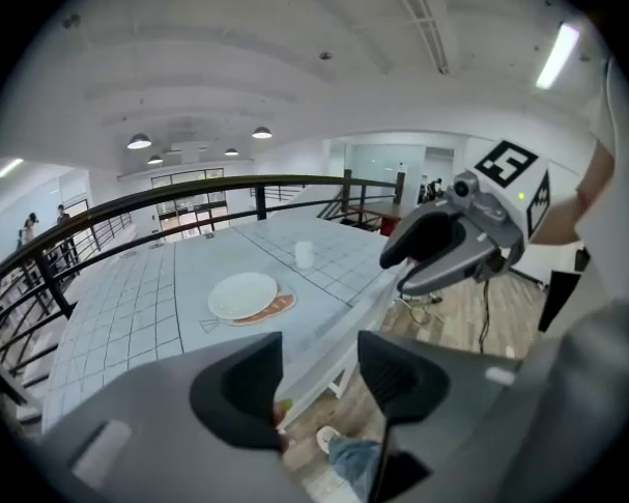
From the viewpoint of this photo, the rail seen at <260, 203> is 3.3 feet away.
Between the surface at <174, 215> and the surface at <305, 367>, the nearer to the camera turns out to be the surface at <305, 367>.
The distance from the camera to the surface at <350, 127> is 9.5 feet.
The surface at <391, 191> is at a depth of 10.6 feet.
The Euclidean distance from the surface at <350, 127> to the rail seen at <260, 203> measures 10.9 feet.
